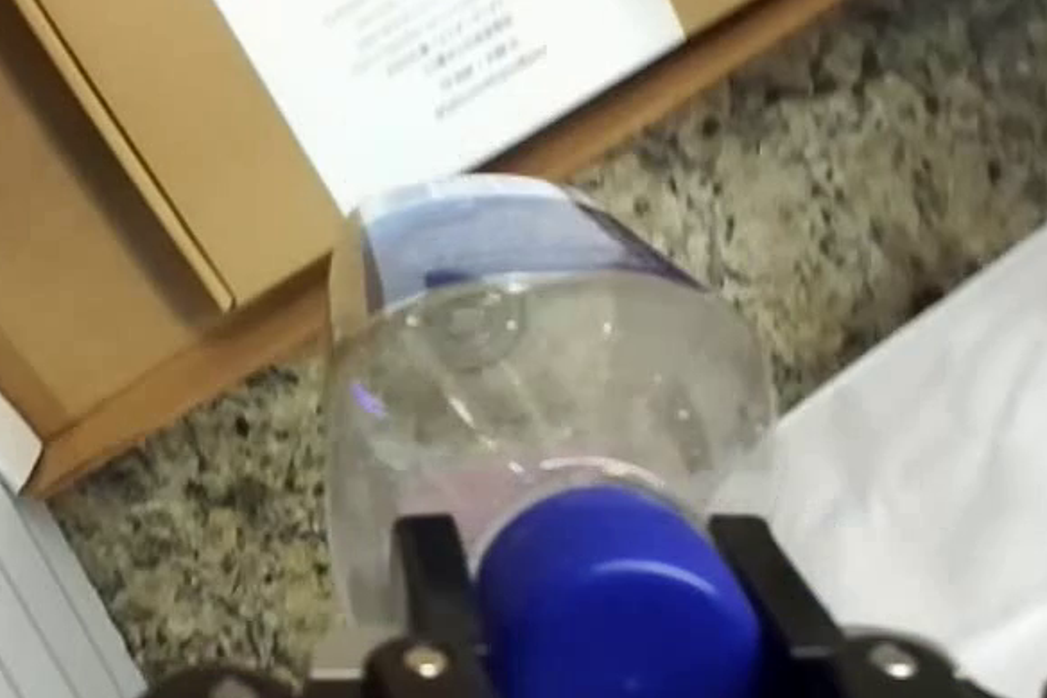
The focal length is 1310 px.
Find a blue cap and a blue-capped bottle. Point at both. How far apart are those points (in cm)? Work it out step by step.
Blue cap: pixel (621, 621), depth ≈ 14.0 cm
Blue-capped bottle: pixel (549, 374), depth ≈ 17.9 cm
Difference in the image plane ≈ 3.0 cm
Depth difference = 17.9 - 14.0 = 3.9 cm
Total distance = √(difference in the image plane² + depth difference²) = √(3.0² + 3.9²) = 4.9 cm
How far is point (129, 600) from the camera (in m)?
0.536
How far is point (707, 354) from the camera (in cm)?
18.3
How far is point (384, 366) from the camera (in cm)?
18.9
